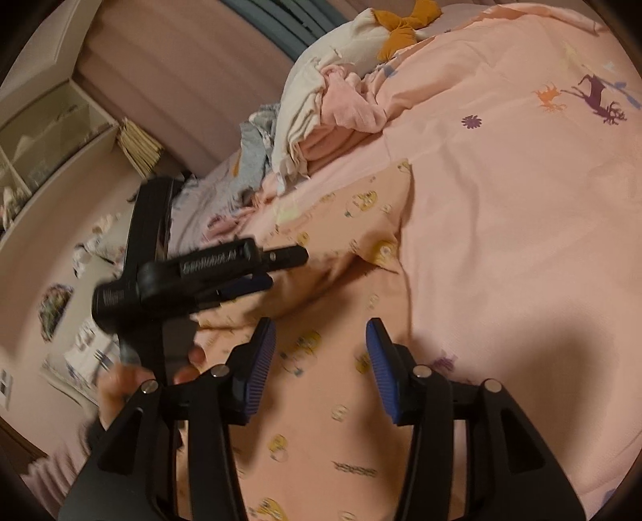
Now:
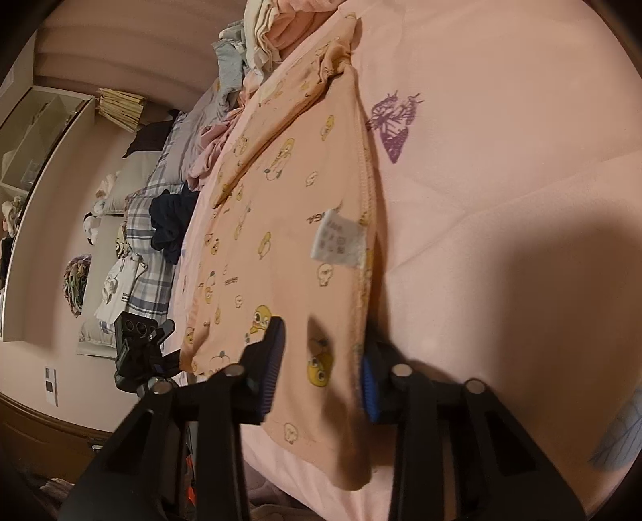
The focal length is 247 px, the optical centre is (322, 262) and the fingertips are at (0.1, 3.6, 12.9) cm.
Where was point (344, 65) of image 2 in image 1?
[390, 259]
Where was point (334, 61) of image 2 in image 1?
[376, 244]
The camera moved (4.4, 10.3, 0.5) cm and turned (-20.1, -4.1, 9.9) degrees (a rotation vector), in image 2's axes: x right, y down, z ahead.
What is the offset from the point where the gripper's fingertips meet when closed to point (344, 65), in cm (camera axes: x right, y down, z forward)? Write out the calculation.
In image 1: (390, 259)
Lens distortion: too large to triangulate
Depth ≈ 17.1 cm
Right of the camera ≈ 2.0 cm
Down from the camera ≈ -17.9 cm
Offset = (right, down, depth) - fingertips = (2.0, -17.9, 17.1) - (0.1, 3.6, 12.9) = (1.9, -21.5, 4.2) cm
Between the fingers? no
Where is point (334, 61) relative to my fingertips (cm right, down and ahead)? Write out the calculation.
In image 1: (376, 244)
Lens distortion: too large to triangulate
Depth ≈ 18.5 cm
Right of the camera ≈ 1.2 cm
Down from the camera ≈ -20.0 cm
Offset = (right, down, depth) - fingertips = (1.2, -20.0, 18.5) - (0.1, 3.6, 12.9) = (1.1, -23.6, 5.6) cm
Between the fingers? no
